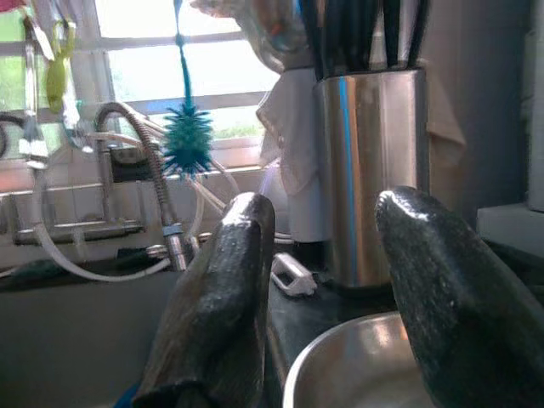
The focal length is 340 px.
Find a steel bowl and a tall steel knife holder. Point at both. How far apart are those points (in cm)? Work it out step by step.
Steel bowl: pixel (359, 365), depth ≈ 22.2 cm
Tall steel knife holder: pixel (372, 144), depth ≈ 34.6 cm
Gap across the image ≈ 17.1 cm
Depth gap = 34.6 - 22.2 = 12.4 cm
Distance = √(gap across the image² + depth gap²) = √(17.1² + 12.4²) = 21.1 cm
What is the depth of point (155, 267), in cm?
51.0
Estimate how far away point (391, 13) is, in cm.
35.4
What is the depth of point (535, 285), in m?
0.367
